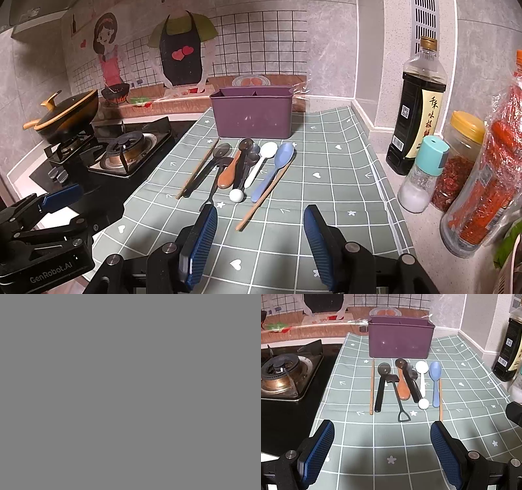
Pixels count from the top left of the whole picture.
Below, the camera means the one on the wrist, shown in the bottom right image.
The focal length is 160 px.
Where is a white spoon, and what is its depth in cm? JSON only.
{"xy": [422, 376], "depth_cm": 38.1}
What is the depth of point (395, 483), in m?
0.18
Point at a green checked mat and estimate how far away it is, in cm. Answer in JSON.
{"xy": [381, 453], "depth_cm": 22.7}
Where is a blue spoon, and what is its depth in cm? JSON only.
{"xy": [435, 380], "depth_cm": 38.4}
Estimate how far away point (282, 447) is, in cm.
21.1
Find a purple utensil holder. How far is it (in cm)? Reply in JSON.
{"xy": [400, 340], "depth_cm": 43.5}
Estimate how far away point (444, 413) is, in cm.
29.5
